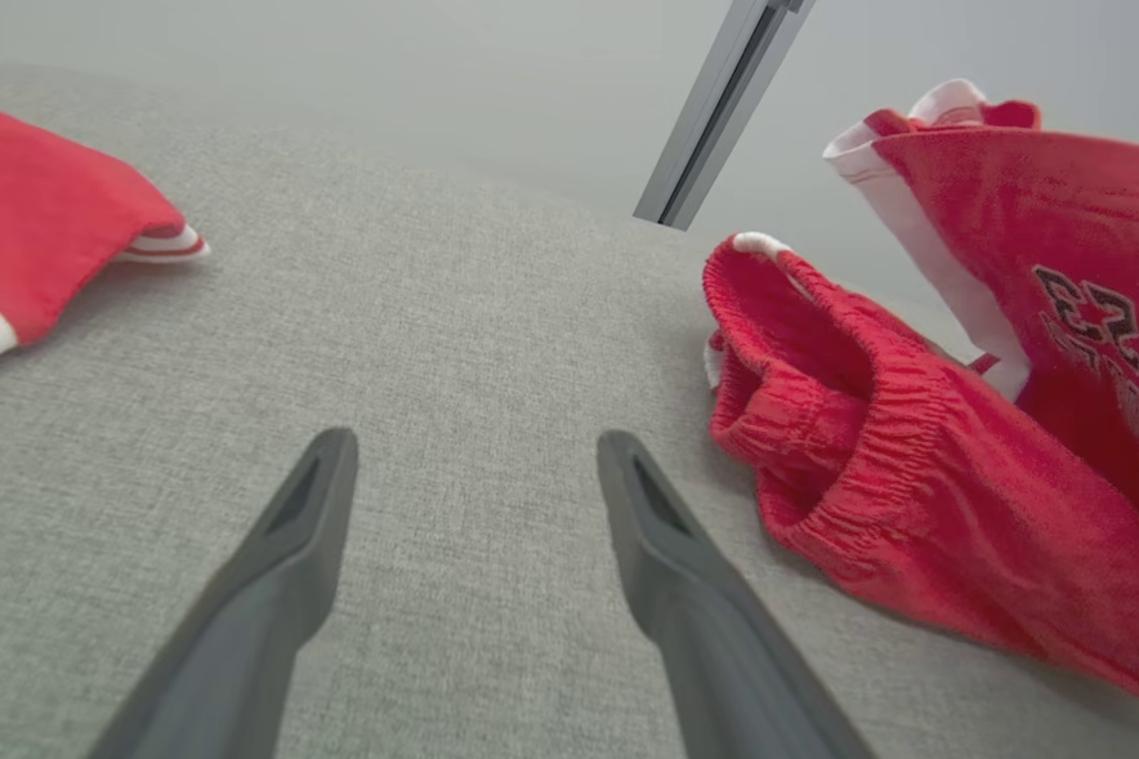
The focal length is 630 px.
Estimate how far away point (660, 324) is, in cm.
27.4
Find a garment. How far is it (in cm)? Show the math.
Position in the image: (1055, 496)
Edge pixels: (958, 631), (1136, 146)
Size in the image = sqrt((1136 - 958)**2 + (631 - 146)**2) = 517 px
Real size ~ 13.5 cm
Distance = focal length * real size / size in the image = 630 * 13.5 / 517 = 16.5 cm
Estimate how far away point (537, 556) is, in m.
0.17
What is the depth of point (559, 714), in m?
0.14
